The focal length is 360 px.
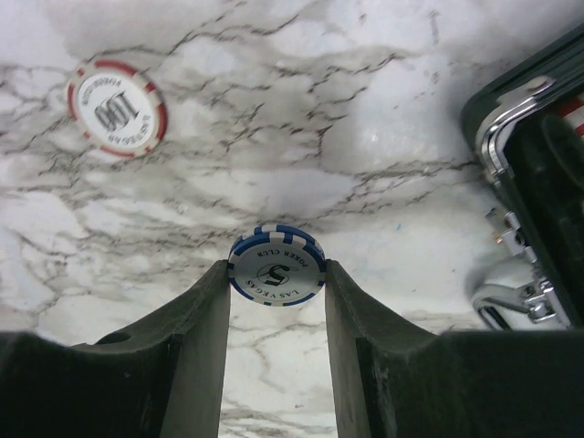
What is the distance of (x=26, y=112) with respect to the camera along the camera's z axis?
0.15 metres

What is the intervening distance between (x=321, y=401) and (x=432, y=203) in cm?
17.9

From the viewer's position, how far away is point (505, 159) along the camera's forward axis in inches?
4.65

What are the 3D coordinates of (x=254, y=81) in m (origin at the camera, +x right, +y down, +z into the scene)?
(-0.016, -0.055, 0.141)

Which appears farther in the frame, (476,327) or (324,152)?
(476,327)

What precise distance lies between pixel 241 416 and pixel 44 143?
0.780 feet

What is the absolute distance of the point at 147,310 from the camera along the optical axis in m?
0.22

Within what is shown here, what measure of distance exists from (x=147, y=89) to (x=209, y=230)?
7.2 centimetres

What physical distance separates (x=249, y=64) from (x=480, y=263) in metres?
0.15

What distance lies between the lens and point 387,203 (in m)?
0.17

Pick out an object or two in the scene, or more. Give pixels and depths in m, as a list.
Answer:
- blue-and-white chip [276, 266]: 0.140 m

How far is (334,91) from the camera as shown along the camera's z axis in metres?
0.14

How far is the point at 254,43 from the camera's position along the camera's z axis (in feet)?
0.44

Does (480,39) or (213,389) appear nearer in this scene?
(213,389)

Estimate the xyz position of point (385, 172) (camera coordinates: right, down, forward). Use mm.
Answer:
(41, -21, 161)

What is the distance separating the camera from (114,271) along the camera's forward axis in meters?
0.20

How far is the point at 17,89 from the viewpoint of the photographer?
0.483 feet

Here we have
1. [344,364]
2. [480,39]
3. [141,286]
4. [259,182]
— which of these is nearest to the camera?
[344,364]
